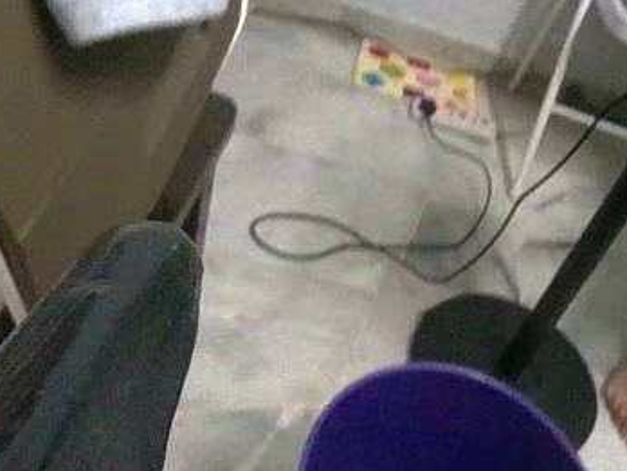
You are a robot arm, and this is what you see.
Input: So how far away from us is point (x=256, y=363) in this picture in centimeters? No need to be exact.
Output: 101 cm
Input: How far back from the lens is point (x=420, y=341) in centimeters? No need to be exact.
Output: 107 cm
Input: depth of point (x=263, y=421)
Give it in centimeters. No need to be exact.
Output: 96 cm
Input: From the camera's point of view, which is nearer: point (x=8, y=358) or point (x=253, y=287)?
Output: Point (x=8, y=358)
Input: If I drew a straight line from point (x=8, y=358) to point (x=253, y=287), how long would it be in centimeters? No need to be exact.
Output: 104 cm
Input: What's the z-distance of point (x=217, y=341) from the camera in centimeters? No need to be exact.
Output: 103 cm
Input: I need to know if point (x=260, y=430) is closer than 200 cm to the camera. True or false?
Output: True
